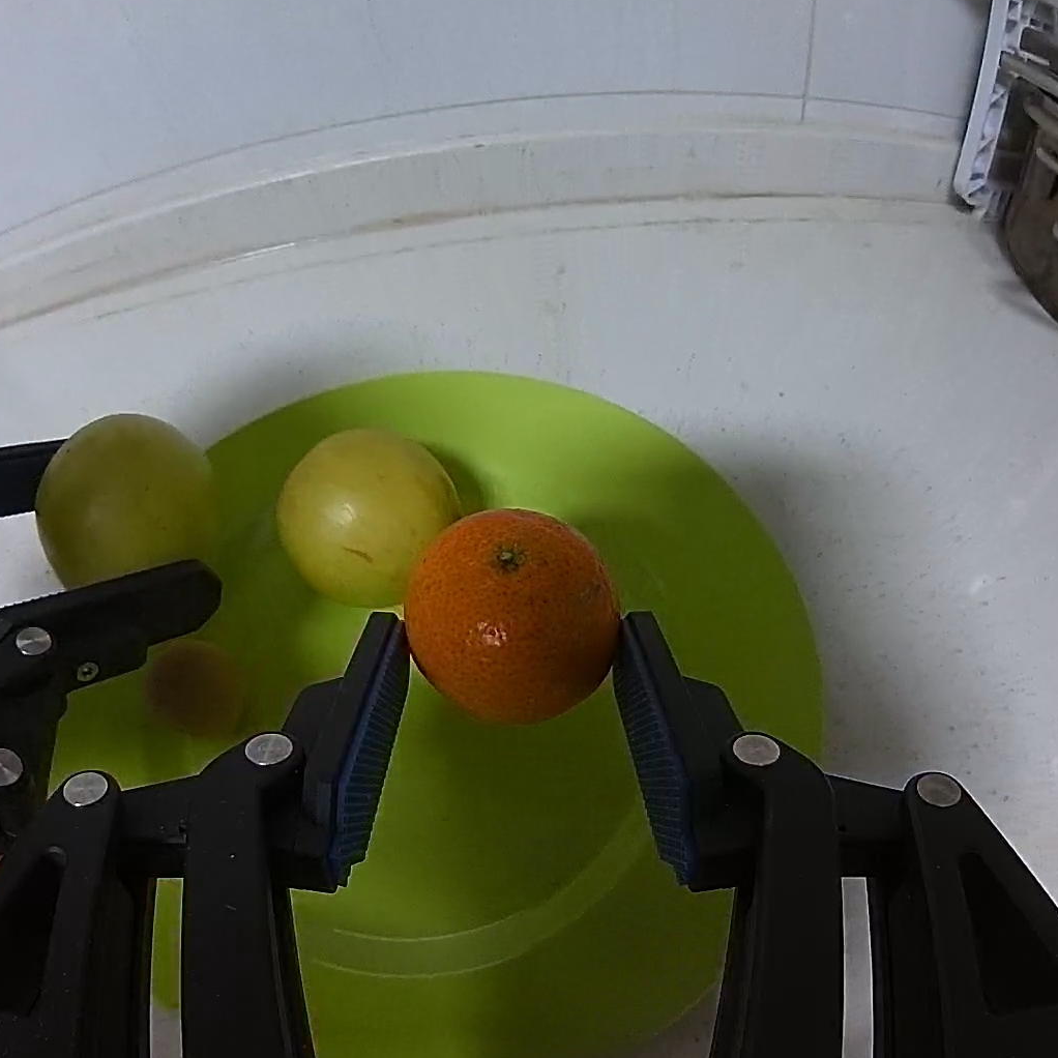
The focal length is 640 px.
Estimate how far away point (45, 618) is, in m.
0.09
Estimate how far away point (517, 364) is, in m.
0.26
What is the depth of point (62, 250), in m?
0.31
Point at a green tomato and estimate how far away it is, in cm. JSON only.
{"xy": [124, 498], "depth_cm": 11.5}
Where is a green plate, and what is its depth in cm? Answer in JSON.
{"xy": [509, 933], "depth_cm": 11.6}
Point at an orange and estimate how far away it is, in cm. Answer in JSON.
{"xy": [509, 606], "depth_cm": 10.3}
